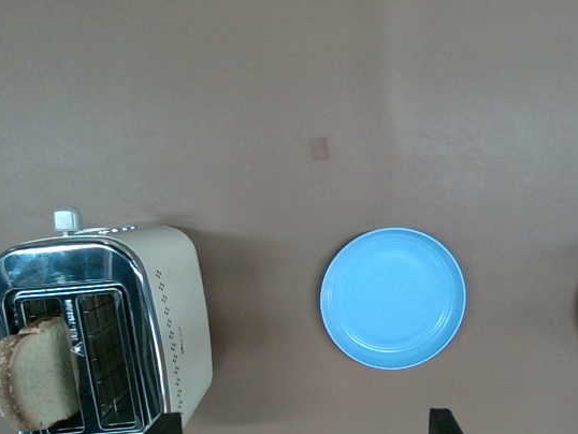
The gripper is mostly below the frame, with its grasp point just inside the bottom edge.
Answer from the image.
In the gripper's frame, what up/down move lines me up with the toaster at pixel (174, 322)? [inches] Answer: Move the gripper 1.1 in down.
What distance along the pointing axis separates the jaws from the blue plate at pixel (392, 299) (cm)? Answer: 41.6 cm more.
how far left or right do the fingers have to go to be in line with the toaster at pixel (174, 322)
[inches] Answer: That's 6.4 in left.
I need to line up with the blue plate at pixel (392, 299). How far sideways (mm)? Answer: Best guess: 89 mm right.
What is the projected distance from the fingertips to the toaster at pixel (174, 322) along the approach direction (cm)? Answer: Around 28.1 cm forward.
